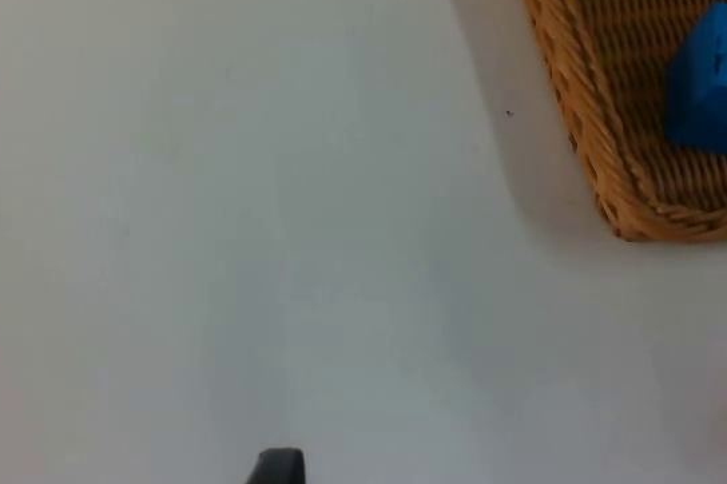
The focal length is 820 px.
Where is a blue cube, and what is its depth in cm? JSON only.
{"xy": [708, 82], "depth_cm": 38.4}
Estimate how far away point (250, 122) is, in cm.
43.1
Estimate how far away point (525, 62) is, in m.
0.459
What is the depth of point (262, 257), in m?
0.401
